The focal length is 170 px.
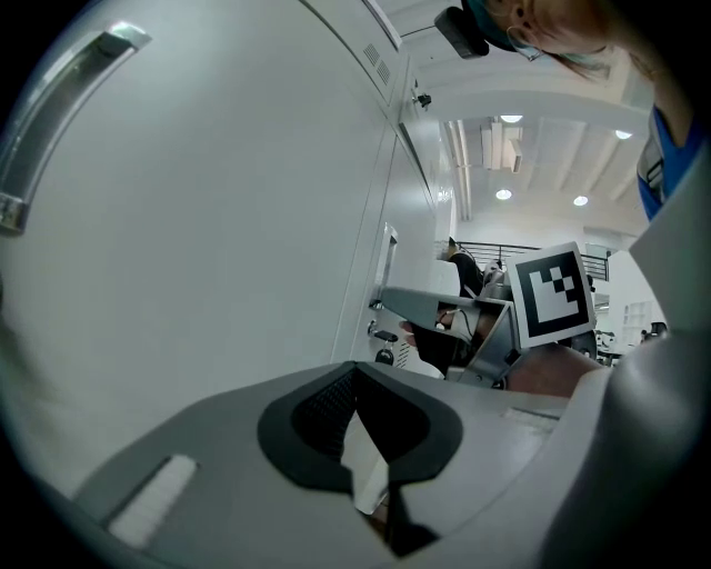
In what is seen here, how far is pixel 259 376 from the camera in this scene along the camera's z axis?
91 millimetres

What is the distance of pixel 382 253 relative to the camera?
0.652 feet

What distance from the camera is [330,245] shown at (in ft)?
0.425

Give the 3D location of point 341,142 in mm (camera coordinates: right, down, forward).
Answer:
(-12, -121, 120)

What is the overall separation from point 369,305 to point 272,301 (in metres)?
0.115

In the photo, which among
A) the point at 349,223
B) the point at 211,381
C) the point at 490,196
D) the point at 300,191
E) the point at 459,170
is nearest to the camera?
the point at 211,381

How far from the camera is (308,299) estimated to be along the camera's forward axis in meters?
0.119

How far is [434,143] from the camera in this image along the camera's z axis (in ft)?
1.294

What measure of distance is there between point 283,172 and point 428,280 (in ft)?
1.316

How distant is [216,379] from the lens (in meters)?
0.069

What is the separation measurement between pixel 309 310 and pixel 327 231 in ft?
0.201

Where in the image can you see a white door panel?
(199, 222)

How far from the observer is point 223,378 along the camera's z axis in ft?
0.239

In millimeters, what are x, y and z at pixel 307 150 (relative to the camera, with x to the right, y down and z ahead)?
(-34, -92, 97)

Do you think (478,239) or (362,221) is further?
(478,239)

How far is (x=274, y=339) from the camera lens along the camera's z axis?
100 mm

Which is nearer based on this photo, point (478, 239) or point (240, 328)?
point (240, 328)

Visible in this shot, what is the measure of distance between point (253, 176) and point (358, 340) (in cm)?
17.3
